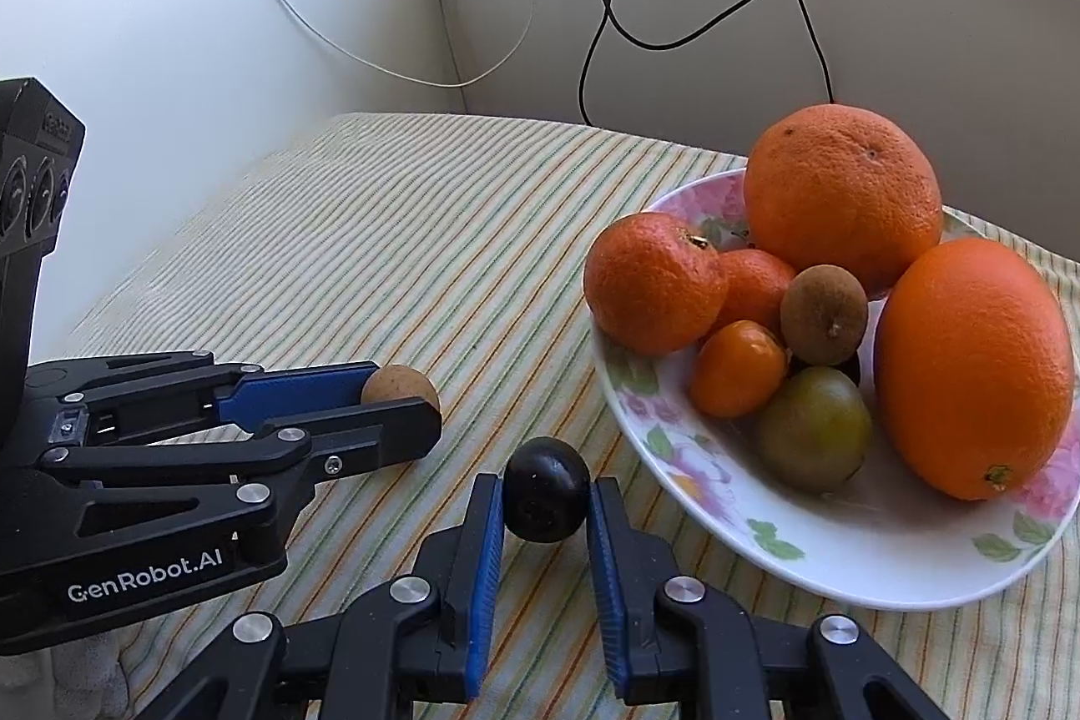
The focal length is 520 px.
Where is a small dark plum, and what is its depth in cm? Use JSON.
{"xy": [546, 491], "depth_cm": 11.2}
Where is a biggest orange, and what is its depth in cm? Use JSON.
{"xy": [843, 197], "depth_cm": 12.7}
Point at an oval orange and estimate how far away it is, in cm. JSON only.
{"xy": [975, 370], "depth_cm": 8.6}
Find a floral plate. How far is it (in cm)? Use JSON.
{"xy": [853, 552], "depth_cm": 9.8}
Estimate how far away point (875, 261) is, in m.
0.128
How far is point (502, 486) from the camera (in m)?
0.118
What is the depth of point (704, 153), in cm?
26.4
